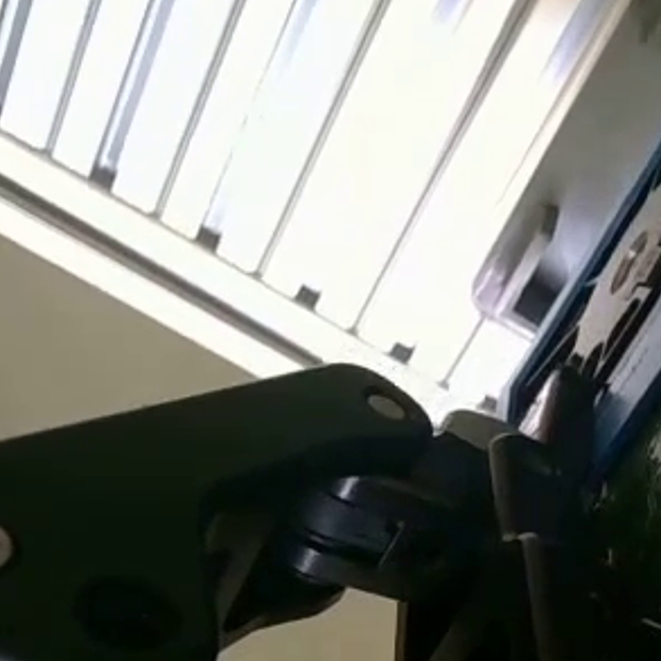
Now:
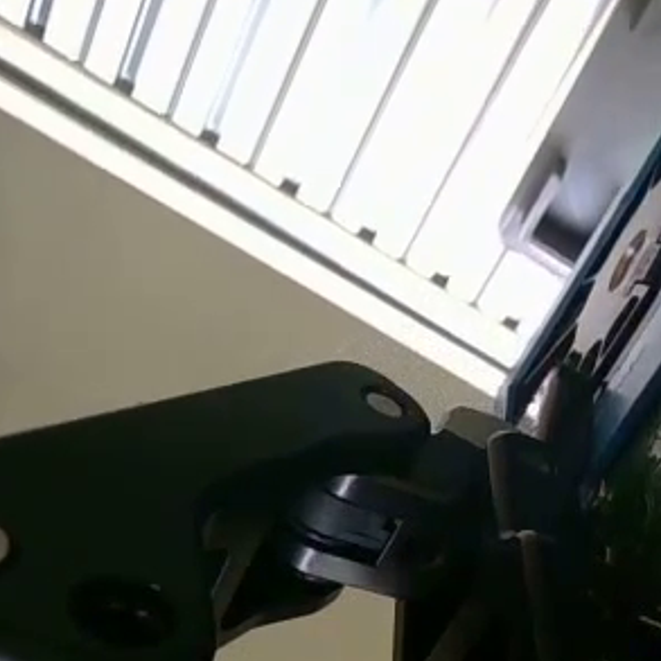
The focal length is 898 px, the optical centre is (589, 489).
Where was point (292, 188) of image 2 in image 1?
[214, 242]
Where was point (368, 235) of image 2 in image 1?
[312, 300]
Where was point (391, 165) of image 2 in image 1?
[336, 215]
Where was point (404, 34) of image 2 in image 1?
[348, 50]
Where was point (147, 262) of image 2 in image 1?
hidden
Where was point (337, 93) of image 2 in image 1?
[264, 125]
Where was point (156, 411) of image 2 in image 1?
on the gripper
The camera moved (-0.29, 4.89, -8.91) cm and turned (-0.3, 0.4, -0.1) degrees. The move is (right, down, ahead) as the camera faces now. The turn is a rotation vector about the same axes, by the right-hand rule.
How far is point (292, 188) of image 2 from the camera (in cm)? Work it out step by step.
In image 1: (214, 242)
Lens distortion: small
Corrected for the turn = (214, 242) rotated by (0.3, -0.4, 0.1) degrees = (206, 236)
Parallax in x = 206 - 292 = -86 px
Pixels from centre = 206 - 589 = -383 px
Depth = (focal length * move right - pixels from centre * move ahead) / parallax = (898 * (-0.29) - (-383) * (-8.91)) / (-86) = (-260.42 - 3412.53) / (-86) = -3672.95 / (-86) = 42.7 cm
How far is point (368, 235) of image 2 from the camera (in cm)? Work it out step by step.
In image 1: (312, 300)
Lens distortion: small
Corrected for the turn = (312, 300) rotated by (0.3, -0.4, 0.1) degrees = (305, 294)
Parallax in x = 305 - 368 = -63 px
Pixels from centre = 305 - 589 = -284 px
Depth = (focal length * move right - pixels from centre * move ahead) / parallax = (898 * (-0.29) - (-284) * (-8.91)) / (-63) = (-260.42 - 2530.44) / (-63) = -2790.86 / (-63) = 44.3 cm
